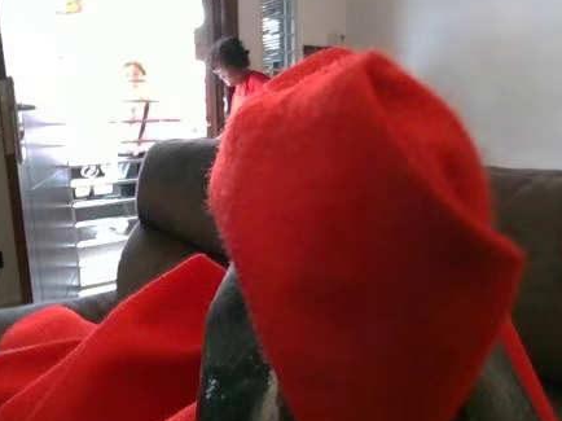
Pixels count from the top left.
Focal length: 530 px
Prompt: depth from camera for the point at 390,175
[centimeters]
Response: around 6.8 centimeters

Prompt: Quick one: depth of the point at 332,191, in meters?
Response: around 0.071 meters

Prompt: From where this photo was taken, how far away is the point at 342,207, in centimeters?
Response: around 7.1 centimeters

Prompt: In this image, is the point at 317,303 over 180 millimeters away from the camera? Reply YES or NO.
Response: NO

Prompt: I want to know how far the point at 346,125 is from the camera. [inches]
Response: around 2.8 inches

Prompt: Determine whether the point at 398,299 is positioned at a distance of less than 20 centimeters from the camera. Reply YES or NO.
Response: YES

